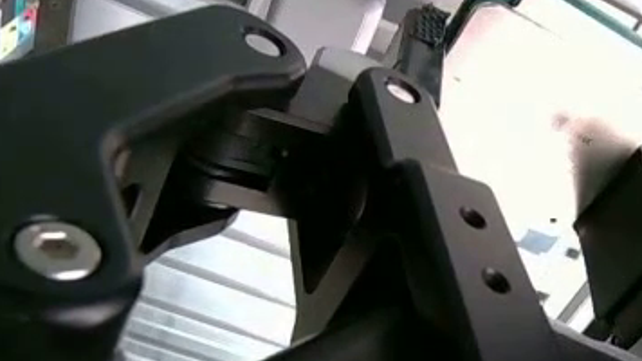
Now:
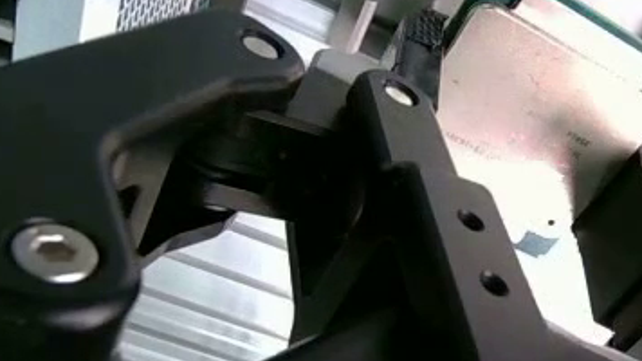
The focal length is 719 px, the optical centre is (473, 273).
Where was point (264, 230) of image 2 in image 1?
hidden
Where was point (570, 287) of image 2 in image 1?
hidden
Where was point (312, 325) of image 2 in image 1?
on the gripper
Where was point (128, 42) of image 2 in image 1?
on the gripper
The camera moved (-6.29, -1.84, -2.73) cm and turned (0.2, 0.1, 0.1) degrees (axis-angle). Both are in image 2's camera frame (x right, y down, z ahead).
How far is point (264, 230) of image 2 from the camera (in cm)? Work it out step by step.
Match in image 1: hidden, so can't triangulate
Estimated depth: about 43.8 cm
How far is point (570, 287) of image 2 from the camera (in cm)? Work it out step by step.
Match in image 1: hidden, so can't triangulate
Estimated depth: about 47.5 cm
